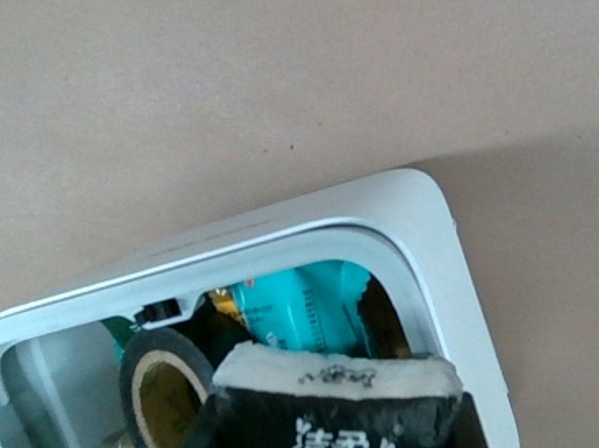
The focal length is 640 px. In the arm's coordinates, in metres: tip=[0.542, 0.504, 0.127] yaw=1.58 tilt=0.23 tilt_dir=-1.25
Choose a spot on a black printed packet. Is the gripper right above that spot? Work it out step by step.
Black printed packet: pixel (332, 442)
Spot straight below the gripper: (339, 422)
Offset right in the image ≈ 0.008 m
Offset up in the image ≈ 0.015 m, after correcting for the viewing angle (in raw pixels, the point is below the landing spot)
Image right, in the arm's axes = (cos(yaw), sin(yaw)) = (cos(1.58), sin(1.58)) = (-0.009, 1.000)
Image up, in the arm's axes = (-sin(yaw), cos(yaw)) = (-1.000, -0.009)
Move = offset right × image right + offset up × image up = 0.008 × (-0.009, 1.000) + 0.015 × (-1.000, -0.009) = (-0.015, 0.008) m
Goal = tip + move = (0.542, 0.504) + (-0.015, 0.008) = (0.527, 0.512) m
Distance to move = √((-0.015)² + 0.008²) = 0.017 m
Lined up (within 0.02 m)? 0.017 < 0.02, so yes
